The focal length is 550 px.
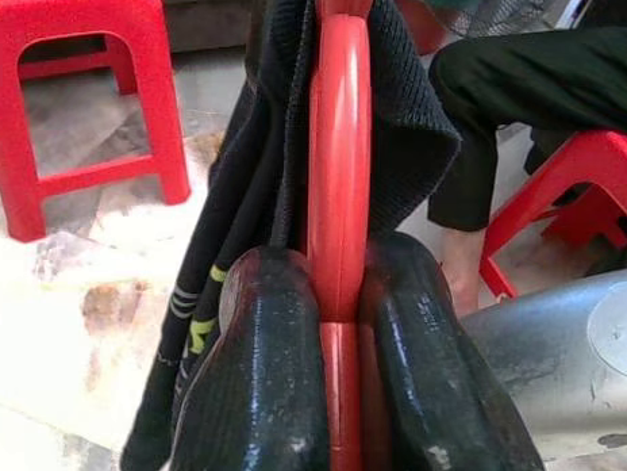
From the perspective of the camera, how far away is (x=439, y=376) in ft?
0.21

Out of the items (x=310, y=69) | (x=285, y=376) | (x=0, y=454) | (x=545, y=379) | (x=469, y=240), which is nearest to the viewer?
(x=285, y=376)

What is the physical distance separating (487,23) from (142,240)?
950mm

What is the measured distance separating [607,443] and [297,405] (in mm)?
276

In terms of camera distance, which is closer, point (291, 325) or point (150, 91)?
point (291, 325)

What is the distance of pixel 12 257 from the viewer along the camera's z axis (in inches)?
36.64

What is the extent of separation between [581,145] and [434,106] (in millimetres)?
848

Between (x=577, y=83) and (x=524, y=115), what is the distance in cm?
8.3

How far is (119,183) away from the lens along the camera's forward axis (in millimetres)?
1089

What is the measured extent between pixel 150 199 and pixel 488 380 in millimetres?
1082

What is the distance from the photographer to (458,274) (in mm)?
999

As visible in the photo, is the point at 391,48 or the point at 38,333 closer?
the point at 391,48

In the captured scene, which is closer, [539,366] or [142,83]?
[539,366]

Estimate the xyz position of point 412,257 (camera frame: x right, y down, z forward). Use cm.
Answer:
(1.6, 0.4, 8.8)

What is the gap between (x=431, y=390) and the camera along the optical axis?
2.43 inches

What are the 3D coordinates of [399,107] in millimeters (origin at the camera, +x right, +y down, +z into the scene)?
(16, -25, 106)

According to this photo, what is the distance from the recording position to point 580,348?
275mm

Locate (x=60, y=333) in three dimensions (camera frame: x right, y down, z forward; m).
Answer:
(-0.418, 0.162, 0.877)

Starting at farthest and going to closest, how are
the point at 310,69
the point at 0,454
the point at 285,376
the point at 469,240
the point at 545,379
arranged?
1. the point at 469,240
2. the point at 0,454
3. the point at 545,379
4. the point at 310,69
5. the point at 285,376

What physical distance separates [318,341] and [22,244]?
102.3 cm

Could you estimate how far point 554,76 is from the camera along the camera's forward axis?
81.0 cm

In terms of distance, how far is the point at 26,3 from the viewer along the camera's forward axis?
73.4cm

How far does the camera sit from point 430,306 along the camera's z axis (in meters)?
0.07
